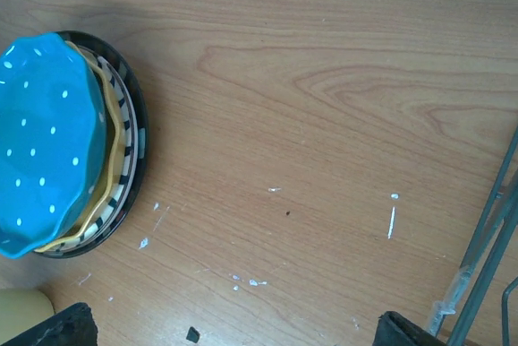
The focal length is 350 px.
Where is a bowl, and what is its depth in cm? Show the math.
Pixel: (29, 165)
Opposite edges: (0, 252), (66, 46)
Apparent span = √((66 - 0)² + (252 - 46)²) = 216 px
True span ≈ 18.6 cm
Depth = focal length · true span / apparent span = 350 · 18.6 / 216 = 30.1 cm
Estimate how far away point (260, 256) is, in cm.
29.2
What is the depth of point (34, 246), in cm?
29.2
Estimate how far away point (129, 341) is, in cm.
34.4
